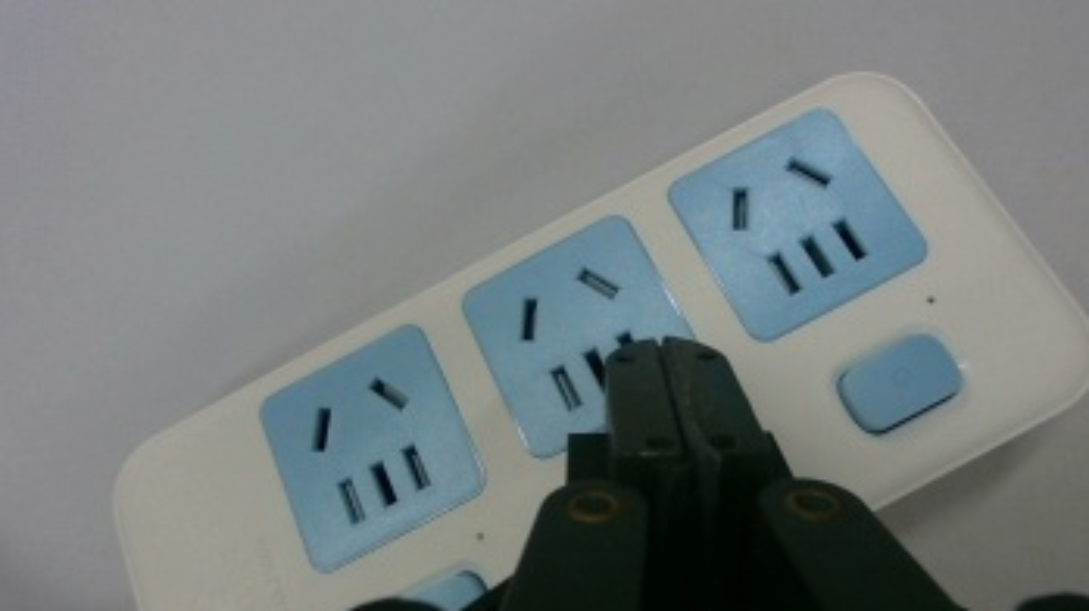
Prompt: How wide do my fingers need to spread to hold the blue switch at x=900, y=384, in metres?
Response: Roughly 0.012 m.

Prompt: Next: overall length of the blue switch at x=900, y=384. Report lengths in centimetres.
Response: About 1.9 cm, I think.

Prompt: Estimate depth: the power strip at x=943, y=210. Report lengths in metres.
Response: The camera is 0.120 m from the power strip at x=943, y=210.

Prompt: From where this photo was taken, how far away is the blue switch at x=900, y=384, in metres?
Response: Depth: 0.111 m.

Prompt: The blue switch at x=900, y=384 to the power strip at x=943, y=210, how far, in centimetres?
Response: 3.4 cm or so.

